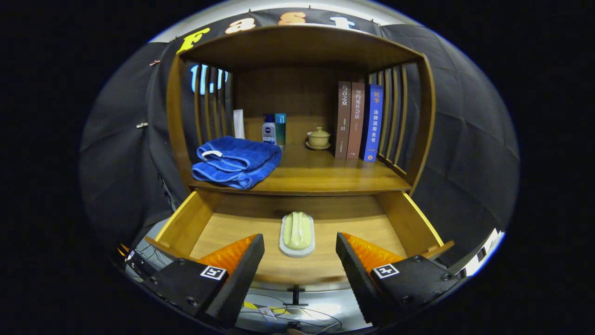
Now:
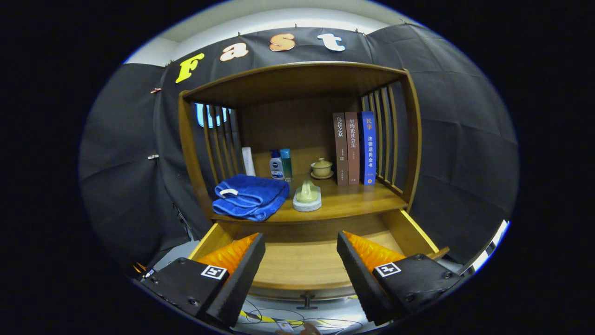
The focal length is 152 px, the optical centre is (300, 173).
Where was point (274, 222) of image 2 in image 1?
[260, 191]
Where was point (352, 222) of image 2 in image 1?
[347, 200]
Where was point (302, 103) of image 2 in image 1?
[305, 71]
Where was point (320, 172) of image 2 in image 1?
[317, 142]
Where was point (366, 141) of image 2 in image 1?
[371, 114]
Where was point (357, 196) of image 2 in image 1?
[355, 171]
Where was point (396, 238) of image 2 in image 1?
[394, 225]
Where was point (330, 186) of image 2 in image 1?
[326, 158]
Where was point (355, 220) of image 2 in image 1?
[351, 198]
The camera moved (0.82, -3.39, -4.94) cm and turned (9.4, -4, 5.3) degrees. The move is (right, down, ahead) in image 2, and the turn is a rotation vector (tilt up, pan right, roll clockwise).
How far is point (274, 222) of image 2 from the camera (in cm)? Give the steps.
Match in image 1: (260, 191)
Lens distortion: too large to triangulate
Depth ≈ 33.3 cm
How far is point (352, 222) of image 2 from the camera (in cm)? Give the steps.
Match in image 1: (347, 200)
Lens distortion: too large to triangulate
Depth ≈ 45.2 cm
